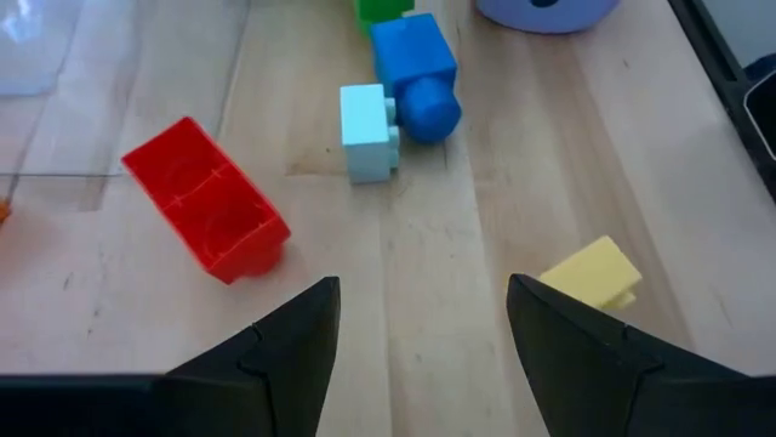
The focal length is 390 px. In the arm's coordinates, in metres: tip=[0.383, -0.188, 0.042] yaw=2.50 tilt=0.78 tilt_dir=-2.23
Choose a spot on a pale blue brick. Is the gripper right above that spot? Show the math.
Pale blue brick: at (366, 131)
Spot straight below the gripper: (414, 327)
Gap right in the picture: about -0.020 m
Gap up in the picture: about 0.074 m
Picture right, in the arm's axes = (cos(yaw), sin(yaw)) = (cos(2.50), sin(2.50)) = (-0.801, 0.598)
Picture up, in the arm's axes = (-sin(yaw), cos(yaw)) = (-0.598, -0.801)
Move = gap right * picture right + gap up * picture up = -0.020 * (-0.801, 0.598) + 0.074 * (-0.598, -0.801) = (-0.028, -0.071) m
New position = tip + move = (0.383, -0.188) + (-0.028, -0.071) = (0.355, -0.259) m
Length of the move = sqrt((-0.028)^2 + (-0.071)^2) = 0.076 m
Lined up (within 0.02 m)? 0.076 >= 0.02, so no
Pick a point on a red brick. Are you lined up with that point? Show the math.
Red brick: at (207, 216)
Spot straight below the gripper: (414, 327)
Gap right in the picture: about -0.081 m
Gap up in the picture: about 0.038 m
Picture right, in the arm's axes = (cos(yaw), sin(yaw)) = (cos(2.50), sin(2.50)) = (-0.801, 0.598)
Picture up, in the arm's axes = (-sin(yaw), cos(yaw)) = (-0.598, -0.801)
Move = gap right * picture right + gap up * picture up = -0.081 * (-0.801, 0.598) + 0.038 * (-0.598, -0.801) = (0.042, -0.079) m
New position = tip + move = (0.383, -0.188) + (0.042, -0.079) = (0.425, -0.267) m
Length of the move = sqrt(0.042^2 + (-0.079)^2) = 0.089 m
Lined up (within 0.02 m)? 0.089 >= 0.02, so no
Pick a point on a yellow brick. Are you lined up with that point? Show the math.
Yellow brick: at (591, 276)
Spot straight below the gripper: (414, 327)
Gap right in the picture: about 0.060 m
Gap up in the picture: about 0.011 m
Picture right, in the arm's axes = (cos(yaw), sin(yaw)) = (cos(2.50), sin(2.50)) = (-0.801, 0.598)
Picture up, in the arm's axes = (-sin(yaw), cos(yaw)) = (-0.598, -0.801)
Move = gap right * picture right + gap up * picture up = 0.060 * (-0.801, 0.598) + 0.011 * (-0.598, -0.801) = (-0.055, 0.027) m
New position = tip + move = (0.383, -0.188) + (-0.055, 0.027) = (0.328, -0.161) m
Length of the move = sqrt((-0.055)^2 + 0.027^2) = 0.061 m
Lined up (within 0.02 m)? 0.061 >= 0.02, so no
